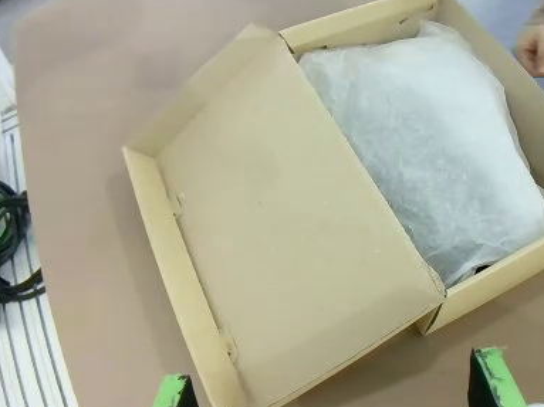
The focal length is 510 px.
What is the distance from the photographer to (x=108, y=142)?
64.0 centimetres

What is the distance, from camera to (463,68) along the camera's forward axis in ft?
1.712

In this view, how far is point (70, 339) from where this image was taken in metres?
0.508

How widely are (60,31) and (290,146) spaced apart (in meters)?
0.533

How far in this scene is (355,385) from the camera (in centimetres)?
45.2

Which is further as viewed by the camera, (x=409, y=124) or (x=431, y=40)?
(x=431, y=40)

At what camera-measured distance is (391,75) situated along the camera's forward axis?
0.519 m

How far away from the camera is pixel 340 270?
0.423 metres

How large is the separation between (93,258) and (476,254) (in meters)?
0.402

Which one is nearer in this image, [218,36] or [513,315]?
[513,315]

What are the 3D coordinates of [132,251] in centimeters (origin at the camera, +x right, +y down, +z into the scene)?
(-15.4, 5.3, 55.3)

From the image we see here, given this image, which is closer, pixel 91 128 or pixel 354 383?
pixel 354 383

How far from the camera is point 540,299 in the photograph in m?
0.464

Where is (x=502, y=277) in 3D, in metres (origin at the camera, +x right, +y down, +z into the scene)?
(0.196, 0.064, 0.406)

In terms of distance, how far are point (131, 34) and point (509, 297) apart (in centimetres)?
64.0

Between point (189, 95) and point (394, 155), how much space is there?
0.232 m

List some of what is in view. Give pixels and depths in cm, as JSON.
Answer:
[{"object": "box", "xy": [519, 260], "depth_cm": 38.3}]

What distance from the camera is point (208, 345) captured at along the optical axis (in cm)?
46.6
